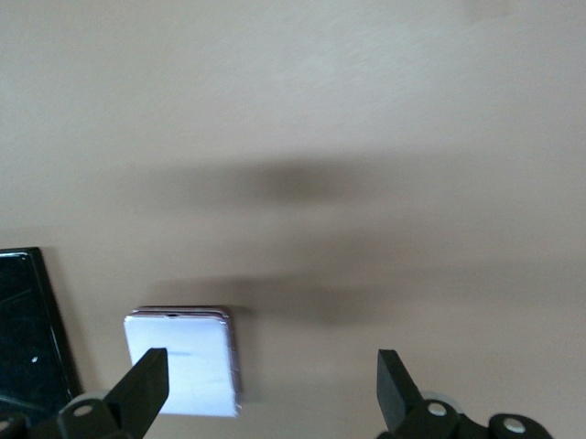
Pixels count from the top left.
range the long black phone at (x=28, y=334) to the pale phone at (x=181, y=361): 11.9cm
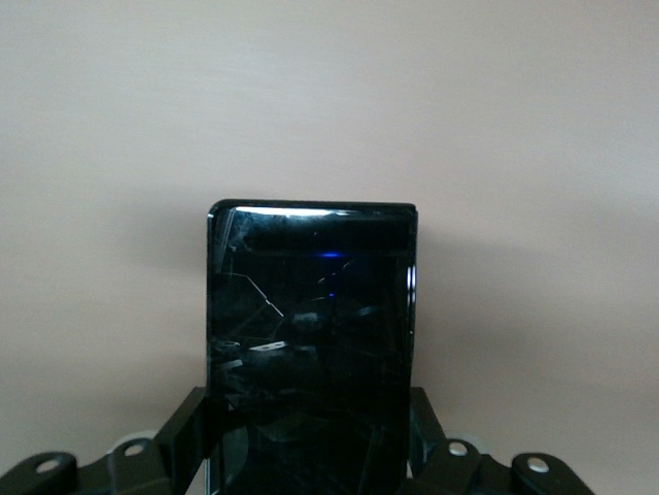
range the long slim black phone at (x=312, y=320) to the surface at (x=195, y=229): 9.5cm
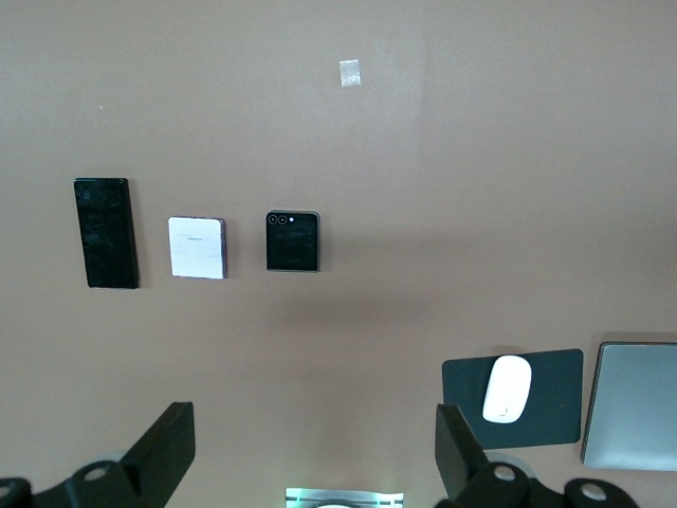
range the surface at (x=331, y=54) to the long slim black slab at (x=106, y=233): 39.1cm
